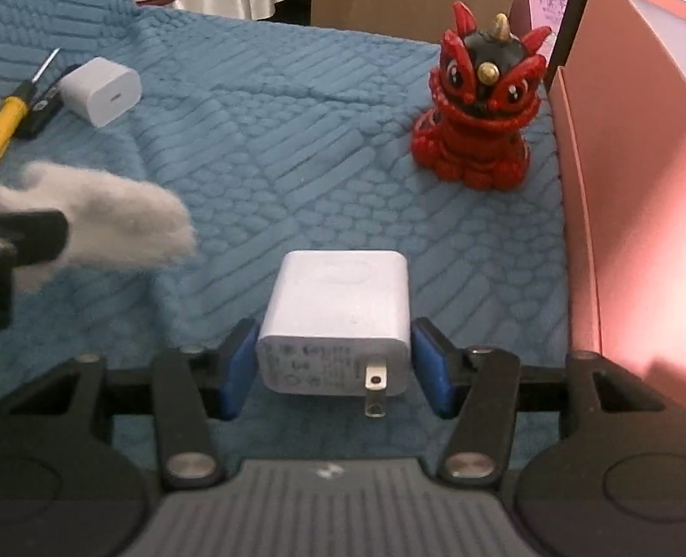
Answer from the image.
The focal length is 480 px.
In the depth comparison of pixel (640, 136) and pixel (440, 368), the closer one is pixel (440, 368).
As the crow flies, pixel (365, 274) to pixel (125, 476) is 11 centimetres.
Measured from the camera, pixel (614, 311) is 17 centimetres away.
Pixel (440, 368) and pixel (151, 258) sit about 13 centimetres from each other.
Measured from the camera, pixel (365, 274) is 15 centimetres away.
